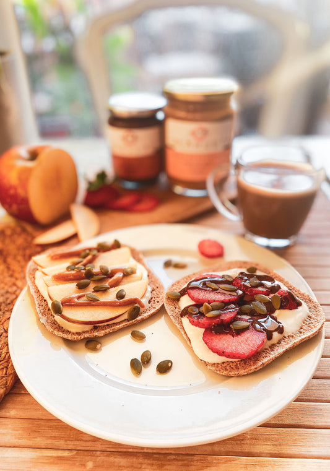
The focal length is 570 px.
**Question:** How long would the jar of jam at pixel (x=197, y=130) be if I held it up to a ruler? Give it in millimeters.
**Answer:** About 126 mm.

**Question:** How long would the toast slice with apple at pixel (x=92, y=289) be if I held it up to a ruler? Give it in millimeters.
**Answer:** About 106 mm.

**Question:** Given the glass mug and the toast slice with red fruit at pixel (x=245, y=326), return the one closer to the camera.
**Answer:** The toast slice with red fruit.

